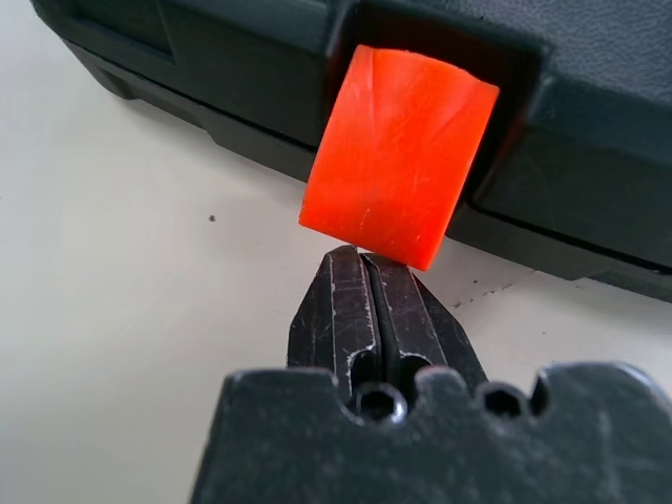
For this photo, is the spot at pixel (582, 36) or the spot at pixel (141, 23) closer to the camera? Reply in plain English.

From the camera's viewpoint, the closer of the spot at pixel (582, 36) and the spot at pixel (141, 23) is the spot at pixel (582, 36).

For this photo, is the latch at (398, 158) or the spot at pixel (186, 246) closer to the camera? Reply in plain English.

From the camera's viewpoint, the closer of the latch at (398, 158) and the spot at pixel (186, 246) is the latch at (398, 158).

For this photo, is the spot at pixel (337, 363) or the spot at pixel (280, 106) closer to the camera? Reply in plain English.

From the camera's viewpoint, the closer of the spot at pixel (337, 363) and the spot at pixel (280, 106) is the spot at pixel (337, 363).

